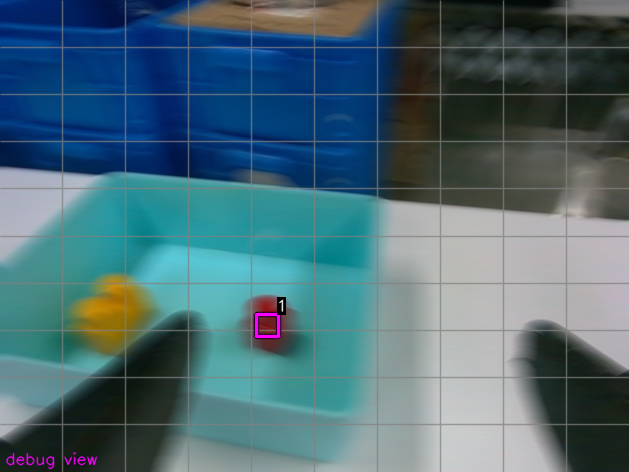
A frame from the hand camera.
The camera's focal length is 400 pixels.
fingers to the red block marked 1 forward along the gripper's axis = 19.8 cm.
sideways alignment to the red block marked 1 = 5.9 cm left.
